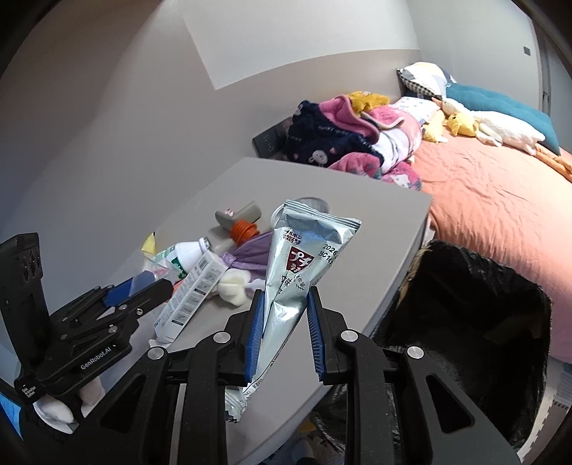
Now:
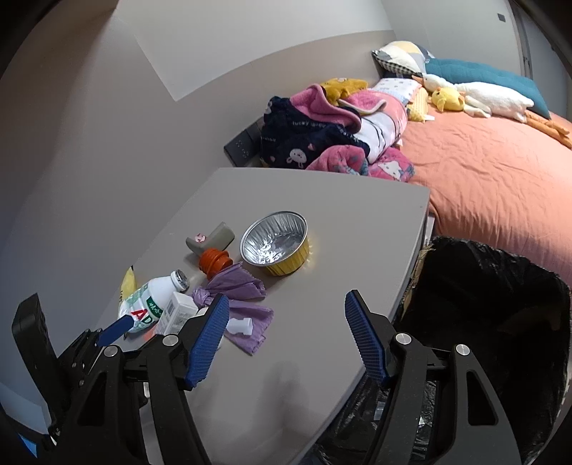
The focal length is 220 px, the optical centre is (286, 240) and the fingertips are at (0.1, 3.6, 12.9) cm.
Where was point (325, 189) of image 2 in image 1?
[343, 186]
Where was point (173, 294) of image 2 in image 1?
[207, 253]
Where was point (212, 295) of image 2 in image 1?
[238, 260]
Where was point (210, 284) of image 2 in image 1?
[237, 250]
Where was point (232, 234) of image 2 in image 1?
[260, 212]
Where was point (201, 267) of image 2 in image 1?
[232, 235]
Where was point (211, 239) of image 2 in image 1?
[241, 213]
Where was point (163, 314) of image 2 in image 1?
[193, 270]
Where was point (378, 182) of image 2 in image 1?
[389, 186]
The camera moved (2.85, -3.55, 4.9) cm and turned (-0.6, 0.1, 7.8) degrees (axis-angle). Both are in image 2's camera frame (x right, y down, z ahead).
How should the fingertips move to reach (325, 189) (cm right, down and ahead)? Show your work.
In image 1: (343, 186)
Lens distortion: too large to triangulate
Depth by eye ≈ 32.2 cm
Right of the camera ≈ 5.8 cm
Down from the camera ≈ -7.8 cm
From the fingertips = (right, down, depth) − fingertips = (5.8, -7.8, 32.2) − (0.1, 3.6, 12.9) = (5.7, -11.4, 19.3) cm
Between the fingers? no
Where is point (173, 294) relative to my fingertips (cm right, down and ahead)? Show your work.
In image 1: (207, 253)
Lens distortion: too large to triangulate
Depth by eye ≈ 22.2 cm
Right of the camera ≈ -12.9 cm
Down from the camera ≈ 6.1 cm
From the fingertips = (right, down, depth) − fingertips = (-12.9, 6.1, 22.2) − (0.1, 3.6, 12.9) = (-13.0, 2.5, 9.3) cm
Between the fingers? no
